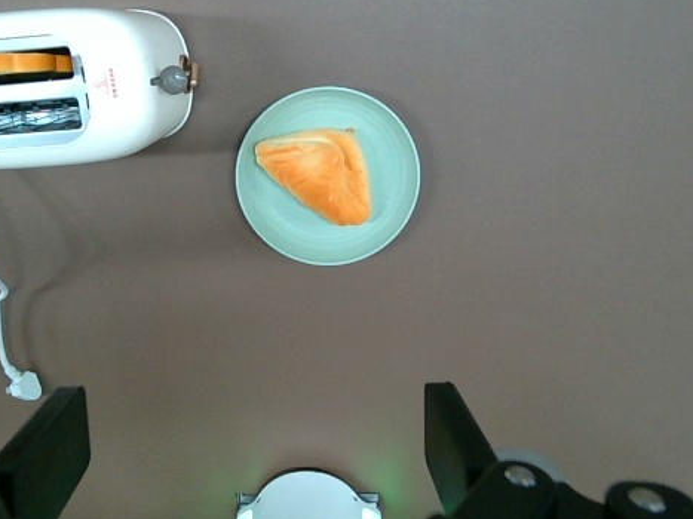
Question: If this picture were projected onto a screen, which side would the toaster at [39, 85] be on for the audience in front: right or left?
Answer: left

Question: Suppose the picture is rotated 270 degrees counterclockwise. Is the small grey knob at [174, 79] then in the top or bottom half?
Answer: top

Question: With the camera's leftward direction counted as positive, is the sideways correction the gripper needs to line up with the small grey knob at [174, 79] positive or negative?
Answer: positive

